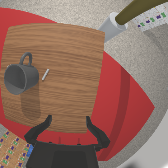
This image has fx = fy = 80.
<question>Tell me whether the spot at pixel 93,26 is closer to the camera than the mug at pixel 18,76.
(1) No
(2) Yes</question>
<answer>1</answer>
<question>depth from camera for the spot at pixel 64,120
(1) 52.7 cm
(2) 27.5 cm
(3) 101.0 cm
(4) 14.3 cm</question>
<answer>2</answer>
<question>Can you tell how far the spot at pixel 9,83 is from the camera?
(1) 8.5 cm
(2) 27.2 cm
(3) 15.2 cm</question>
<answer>3</answer>
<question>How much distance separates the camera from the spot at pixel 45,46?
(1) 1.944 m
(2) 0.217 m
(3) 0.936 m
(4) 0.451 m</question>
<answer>2</answer>
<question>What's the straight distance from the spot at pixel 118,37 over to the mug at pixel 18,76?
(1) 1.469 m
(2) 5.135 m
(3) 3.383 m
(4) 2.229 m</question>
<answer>1</answer>
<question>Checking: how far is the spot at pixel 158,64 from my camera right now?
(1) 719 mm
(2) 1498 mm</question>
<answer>2</answer>
